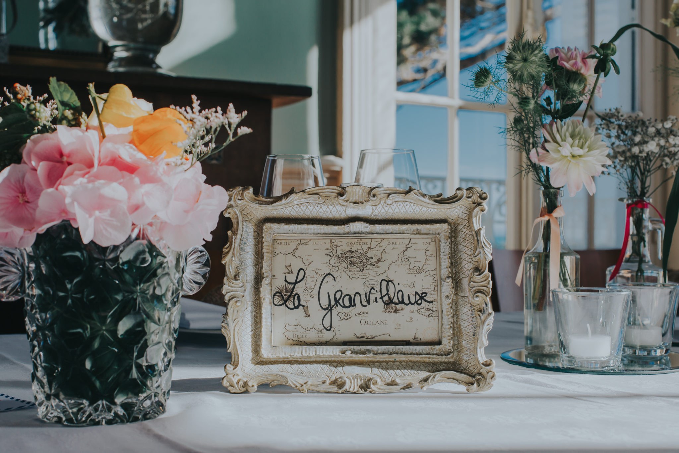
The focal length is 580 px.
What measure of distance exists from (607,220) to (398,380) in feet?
9.54

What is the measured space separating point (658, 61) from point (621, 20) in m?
0.31

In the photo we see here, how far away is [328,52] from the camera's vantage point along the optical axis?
8.05 ft

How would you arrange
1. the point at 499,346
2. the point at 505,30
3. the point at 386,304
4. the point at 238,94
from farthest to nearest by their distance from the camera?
the point at 505,30 > the point at 238,94 > the point at 499,346 > the point at 386,304

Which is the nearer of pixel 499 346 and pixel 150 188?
pixel 150 188

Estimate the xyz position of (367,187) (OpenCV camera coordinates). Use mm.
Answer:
(31, -44, 656)

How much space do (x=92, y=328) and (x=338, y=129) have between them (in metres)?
2.04

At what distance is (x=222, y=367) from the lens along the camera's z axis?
717 mm

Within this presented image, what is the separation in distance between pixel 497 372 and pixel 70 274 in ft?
1.57

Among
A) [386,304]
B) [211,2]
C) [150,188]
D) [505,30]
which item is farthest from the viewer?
[505,30]

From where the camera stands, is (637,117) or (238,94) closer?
(637,117)

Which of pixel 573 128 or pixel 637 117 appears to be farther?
pixel 637 117

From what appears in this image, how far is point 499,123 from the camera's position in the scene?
9.63ft

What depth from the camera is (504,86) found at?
0.80 metres

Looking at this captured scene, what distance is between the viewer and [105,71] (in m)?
1.52

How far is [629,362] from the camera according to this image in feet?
2.41

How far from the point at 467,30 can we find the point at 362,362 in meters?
2.57

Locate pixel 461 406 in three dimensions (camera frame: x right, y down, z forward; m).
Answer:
(0.11, 0.17, 0.54)

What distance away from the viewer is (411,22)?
2.71m

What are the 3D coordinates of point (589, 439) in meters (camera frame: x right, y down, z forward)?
(0.19, 0.16, 0.45)

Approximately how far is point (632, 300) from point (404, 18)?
223 cm

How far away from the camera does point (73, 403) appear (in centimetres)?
47

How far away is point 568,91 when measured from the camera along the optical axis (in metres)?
0.76
